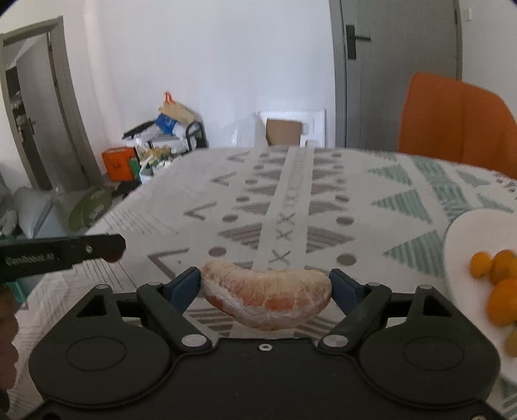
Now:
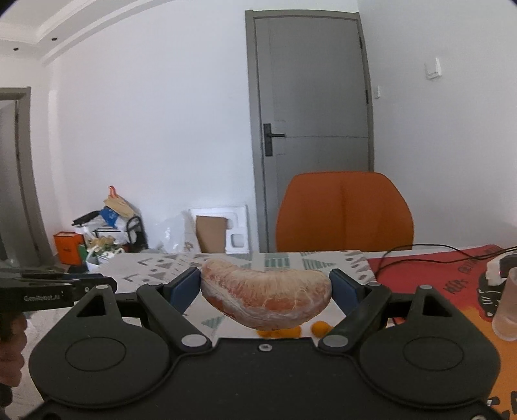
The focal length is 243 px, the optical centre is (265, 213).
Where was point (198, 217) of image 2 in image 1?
[269, 120]
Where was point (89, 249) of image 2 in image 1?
[142, 162]
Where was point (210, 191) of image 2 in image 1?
[284, 92]
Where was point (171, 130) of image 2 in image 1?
[237, 28]
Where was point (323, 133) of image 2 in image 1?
[411, 43]
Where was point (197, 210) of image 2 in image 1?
[268, 113]
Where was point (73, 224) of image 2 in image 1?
[124, 137]
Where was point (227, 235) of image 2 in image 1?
[301, 141]
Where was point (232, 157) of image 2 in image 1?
[309, 56]
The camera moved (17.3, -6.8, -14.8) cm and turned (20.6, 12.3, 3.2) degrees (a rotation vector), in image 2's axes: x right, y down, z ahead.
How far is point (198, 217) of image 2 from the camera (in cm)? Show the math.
In image 1: (269, 120)
Lens distortion: too large to triangulate
Depth: about 182.1 cm
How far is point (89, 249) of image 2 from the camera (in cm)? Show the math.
In image 1: (142, 162)
Lens distortion: too large to triangulate
Depth: about 173.7 cm
